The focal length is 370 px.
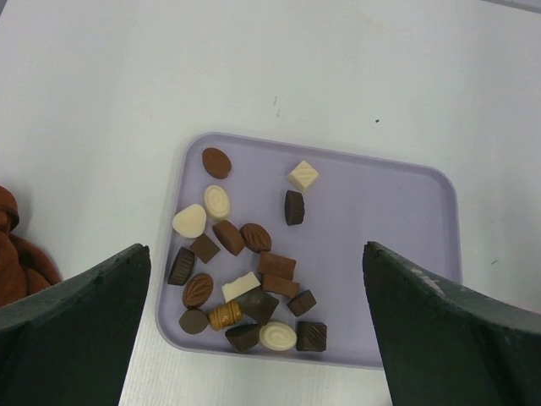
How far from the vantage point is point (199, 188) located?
1.239ft

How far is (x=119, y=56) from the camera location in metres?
0.41

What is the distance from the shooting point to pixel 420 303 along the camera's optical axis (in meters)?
0.10

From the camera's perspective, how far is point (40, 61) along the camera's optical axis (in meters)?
0.40

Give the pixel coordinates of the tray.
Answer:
(386, 237)

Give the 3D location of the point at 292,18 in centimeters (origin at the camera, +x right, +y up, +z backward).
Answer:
(2.8, 24.0, -47.4)

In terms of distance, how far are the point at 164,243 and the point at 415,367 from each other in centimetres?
29.5

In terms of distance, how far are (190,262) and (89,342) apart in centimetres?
25.0

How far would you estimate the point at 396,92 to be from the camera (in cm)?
46.4

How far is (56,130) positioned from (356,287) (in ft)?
1.16

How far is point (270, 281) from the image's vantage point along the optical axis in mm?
344

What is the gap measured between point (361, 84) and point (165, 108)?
241 millimetres

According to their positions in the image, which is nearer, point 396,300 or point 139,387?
point 396,300

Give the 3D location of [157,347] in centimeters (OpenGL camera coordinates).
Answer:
(-10.3, -13.1, -32.7)

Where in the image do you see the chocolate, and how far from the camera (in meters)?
(228, 234), 0.352 meters

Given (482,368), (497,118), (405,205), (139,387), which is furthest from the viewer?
(497,118)

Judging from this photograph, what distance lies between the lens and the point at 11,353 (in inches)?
2.51

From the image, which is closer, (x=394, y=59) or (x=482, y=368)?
(x=482, y=368)

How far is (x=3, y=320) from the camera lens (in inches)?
2.89
